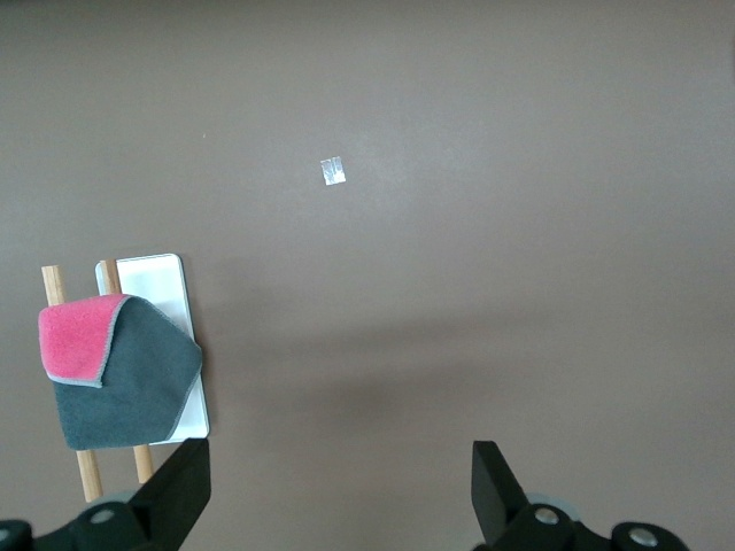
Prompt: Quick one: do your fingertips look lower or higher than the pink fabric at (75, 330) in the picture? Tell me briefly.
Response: In the picture, the fingertips appear lower than the pink fabric at (75, 330).

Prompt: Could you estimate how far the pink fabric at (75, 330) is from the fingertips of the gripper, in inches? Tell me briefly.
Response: Something like 14.9 inches.

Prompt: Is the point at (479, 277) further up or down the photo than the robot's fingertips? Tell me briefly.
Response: In the photo, the point at (479, 277) appears further up.

